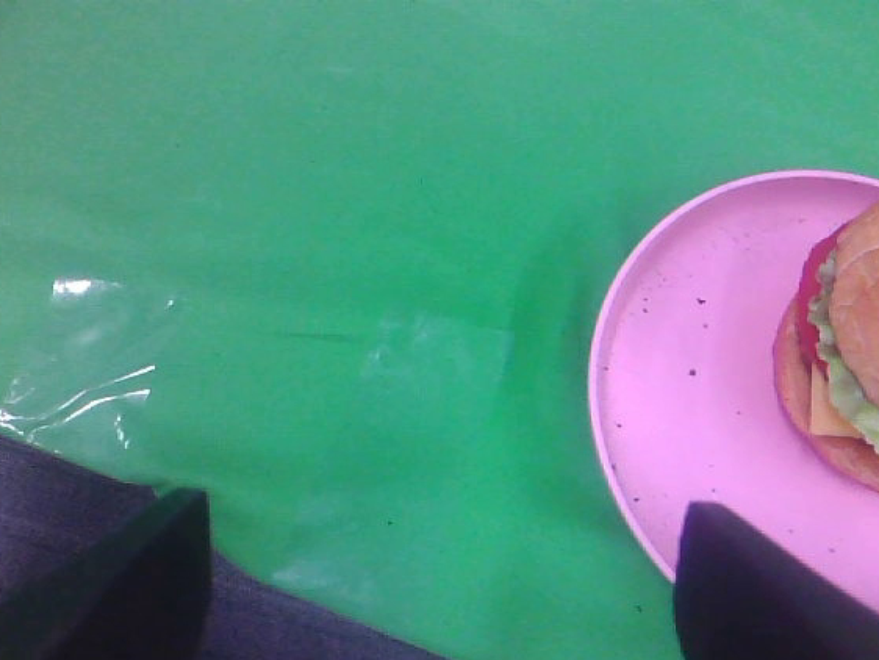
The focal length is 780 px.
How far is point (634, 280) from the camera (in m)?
0.358
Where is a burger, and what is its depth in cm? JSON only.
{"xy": [864, 340], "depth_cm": 28.9}
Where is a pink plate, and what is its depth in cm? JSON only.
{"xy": [690, 423], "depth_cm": 35.1}
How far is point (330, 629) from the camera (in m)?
0.329
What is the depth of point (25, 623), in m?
0.078
